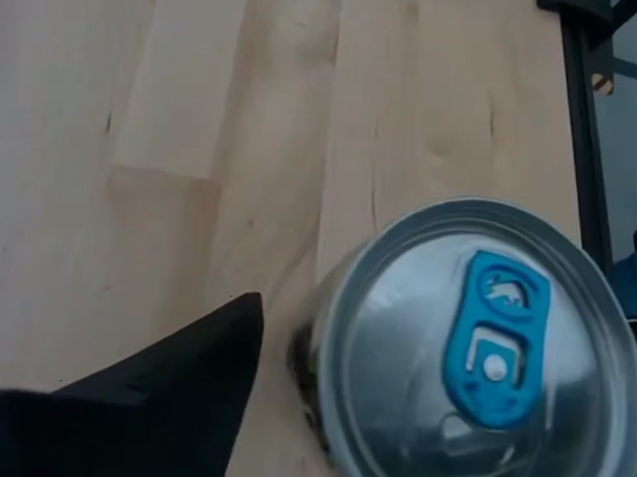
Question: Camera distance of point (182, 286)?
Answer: 0.19 meters, roughly.

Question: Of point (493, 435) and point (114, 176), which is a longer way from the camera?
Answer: Point (114, 176), by depth.

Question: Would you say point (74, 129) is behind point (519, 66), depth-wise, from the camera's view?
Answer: no

